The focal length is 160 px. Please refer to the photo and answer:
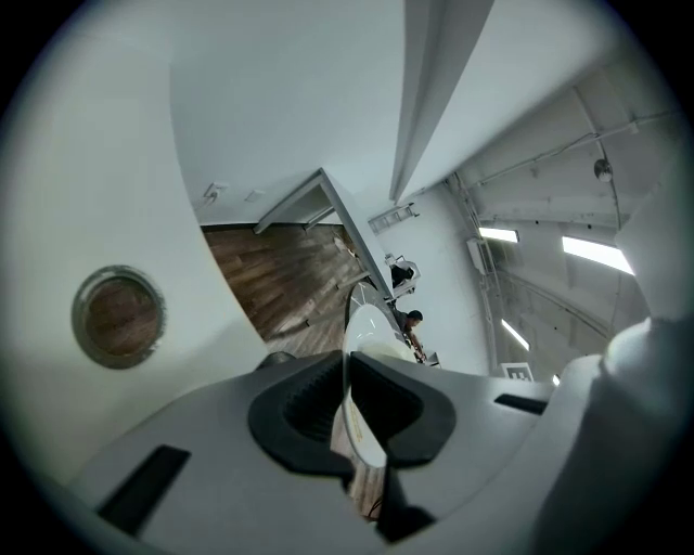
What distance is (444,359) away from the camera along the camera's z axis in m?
5.136

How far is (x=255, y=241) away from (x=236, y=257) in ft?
0.849

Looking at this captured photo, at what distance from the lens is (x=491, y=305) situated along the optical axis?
3872 millimetres

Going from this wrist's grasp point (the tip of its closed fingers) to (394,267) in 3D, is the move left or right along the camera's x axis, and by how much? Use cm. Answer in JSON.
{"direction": "right", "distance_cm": 92.2}

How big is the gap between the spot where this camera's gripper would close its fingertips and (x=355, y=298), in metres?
0.445

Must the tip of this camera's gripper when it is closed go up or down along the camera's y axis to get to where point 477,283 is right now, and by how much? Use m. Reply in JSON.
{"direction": "down", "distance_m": 0.265}

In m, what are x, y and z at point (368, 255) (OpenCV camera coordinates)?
(0.144, -0.119, 1.049)

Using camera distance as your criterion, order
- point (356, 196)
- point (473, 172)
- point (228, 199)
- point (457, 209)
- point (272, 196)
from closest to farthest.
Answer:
point (228, 199), point (272, 196), point (356, 196), point (473, 172), point (457, 209)

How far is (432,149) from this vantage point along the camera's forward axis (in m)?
1.037

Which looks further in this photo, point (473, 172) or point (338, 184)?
point (473, 172)

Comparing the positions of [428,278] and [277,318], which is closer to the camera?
[277,318]

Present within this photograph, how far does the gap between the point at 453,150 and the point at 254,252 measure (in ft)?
7.218

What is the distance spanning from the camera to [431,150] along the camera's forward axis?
1.061 meters

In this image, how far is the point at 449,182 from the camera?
143.37 inches

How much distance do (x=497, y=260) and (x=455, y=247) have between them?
124.3cm

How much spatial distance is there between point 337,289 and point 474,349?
6.132 metres

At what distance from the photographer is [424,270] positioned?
4.633 meters

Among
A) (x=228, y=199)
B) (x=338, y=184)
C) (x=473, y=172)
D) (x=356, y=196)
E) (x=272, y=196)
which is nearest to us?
(x=228, y=199)

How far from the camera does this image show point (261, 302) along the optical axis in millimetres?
1017

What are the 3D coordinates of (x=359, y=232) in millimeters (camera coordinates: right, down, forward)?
(86, -264, 1029)

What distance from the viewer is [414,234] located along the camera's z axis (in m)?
4.448

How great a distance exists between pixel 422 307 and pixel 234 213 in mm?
5325

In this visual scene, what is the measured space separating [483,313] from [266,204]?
6515 millimetres

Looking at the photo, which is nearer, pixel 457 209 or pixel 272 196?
pixel 272 196

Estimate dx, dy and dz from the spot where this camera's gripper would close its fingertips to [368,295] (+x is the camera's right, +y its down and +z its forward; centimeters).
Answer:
(8.8, 4.2, 59.1)

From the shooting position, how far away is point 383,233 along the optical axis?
4622 mm

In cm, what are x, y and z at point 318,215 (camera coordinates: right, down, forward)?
(-34.8, -73.4, 196.6)
